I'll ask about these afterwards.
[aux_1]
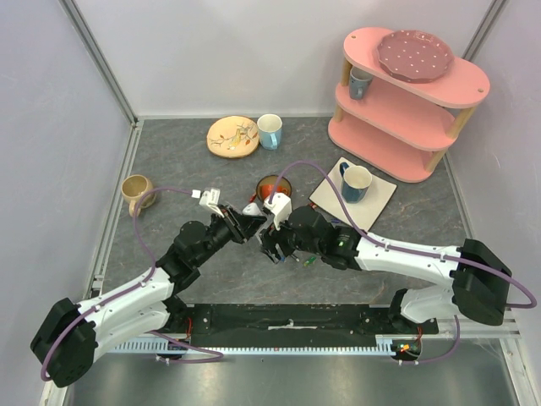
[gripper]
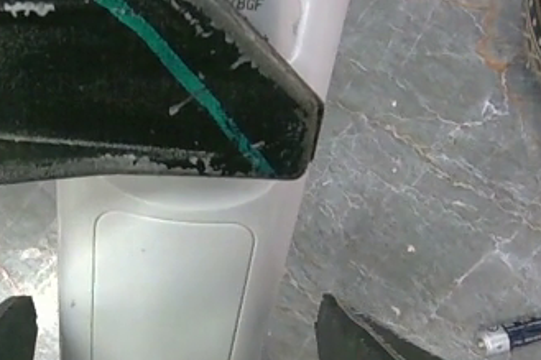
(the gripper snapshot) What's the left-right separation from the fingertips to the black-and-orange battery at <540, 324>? About 14.1 cm to the right, I think.
